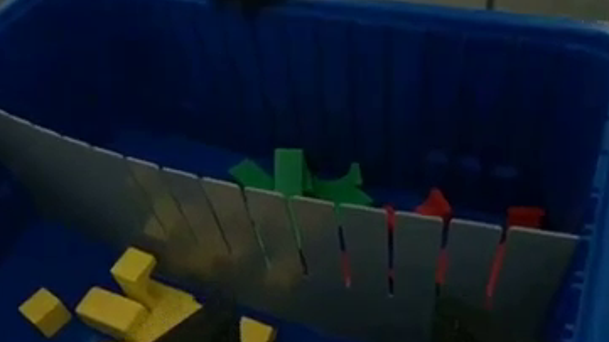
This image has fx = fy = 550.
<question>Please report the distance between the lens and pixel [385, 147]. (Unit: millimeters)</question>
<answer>Close to 527 mm.</answer>
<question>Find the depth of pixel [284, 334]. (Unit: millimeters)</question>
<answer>Depth: 458 mm.</answer>
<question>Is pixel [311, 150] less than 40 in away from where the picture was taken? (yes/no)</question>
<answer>yes</answer>
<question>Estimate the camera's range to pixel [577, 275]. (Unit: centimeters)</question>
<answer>About 27.0 cm.</answer>
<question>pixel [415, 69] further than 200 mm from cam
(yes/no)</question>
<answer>yes</answer>
